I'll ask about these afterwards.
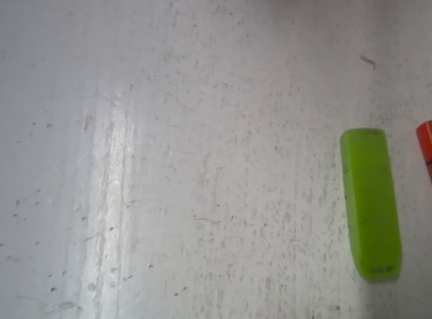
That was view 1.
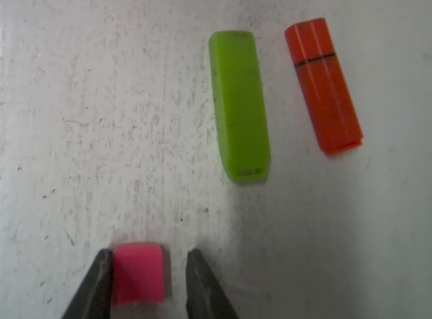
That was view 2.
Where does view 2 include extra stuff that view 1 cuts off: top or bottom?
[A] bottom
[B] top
A
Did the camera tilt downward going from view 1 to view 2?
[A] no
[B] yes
B
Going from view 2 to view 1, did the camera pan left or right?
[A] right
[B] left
B
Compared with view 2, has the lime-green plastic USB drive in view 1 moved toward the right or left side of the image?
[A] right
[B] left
A
